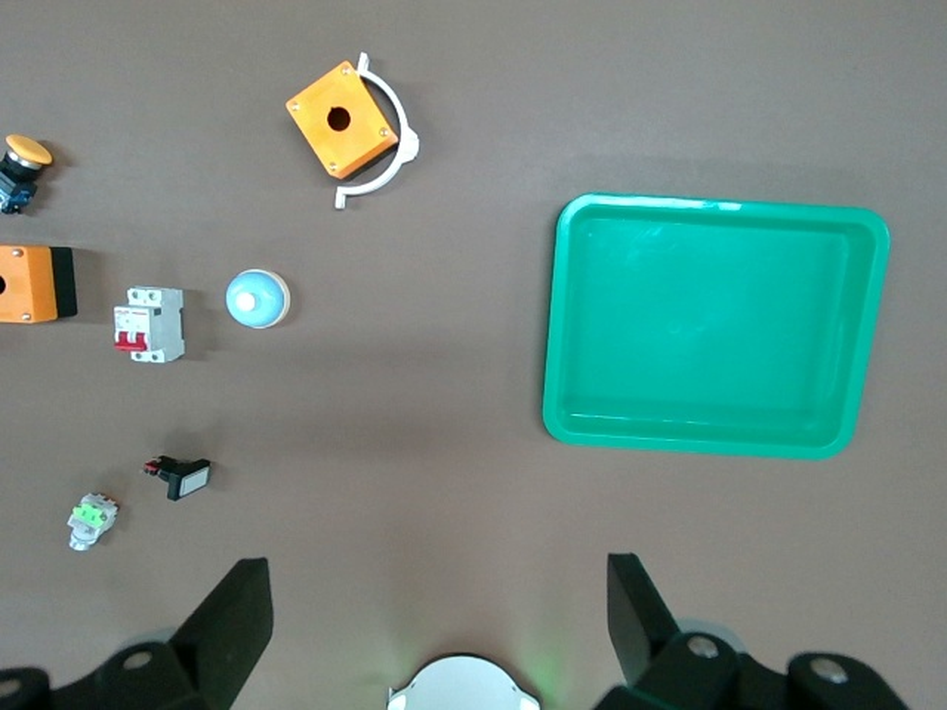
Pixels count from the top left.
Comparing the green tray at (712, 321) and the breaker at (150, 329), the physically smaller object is the breaker.
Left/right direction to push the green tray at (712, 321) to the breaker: left.
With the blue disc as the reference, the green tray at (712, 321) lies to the right in the picture.
